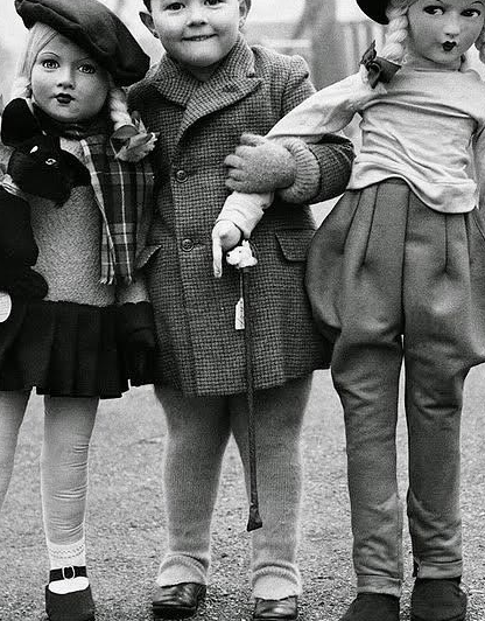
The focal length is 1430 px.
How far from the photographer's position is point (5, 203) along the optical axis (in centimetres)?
297

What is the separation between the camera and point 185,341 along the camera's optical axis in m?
3.11

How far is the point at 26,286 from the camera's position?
3028 millimetres

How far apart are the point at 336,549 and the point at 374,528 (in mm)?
453

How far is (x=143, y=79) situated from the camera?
319 cm

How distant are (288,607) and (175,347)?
0.60 m

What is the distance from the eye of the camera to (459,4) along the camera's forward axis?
118 inches

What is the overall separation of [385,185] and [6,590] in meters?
1.29

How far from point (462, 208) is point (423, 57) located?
340mm

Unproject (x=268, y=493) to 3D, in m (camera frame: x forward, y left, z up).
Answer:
(3.19, -0.06, -0.40)

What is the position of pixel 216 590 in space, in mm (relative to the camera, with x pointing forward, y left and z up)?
(3322, 60, -642)

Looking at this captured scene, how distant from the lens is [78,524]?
10.5 ft

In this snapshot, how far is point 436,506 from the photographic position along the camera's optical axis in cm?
313

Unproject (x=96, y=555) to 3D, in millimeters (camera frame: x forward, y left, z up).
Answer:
(3580, 363, -605)

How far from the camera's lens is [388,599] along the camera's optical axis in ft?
9.93

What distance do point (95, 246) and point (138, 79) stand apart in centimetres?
37

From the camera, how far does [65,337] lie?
3040mm

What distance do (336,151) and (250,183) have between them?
0.22 metres
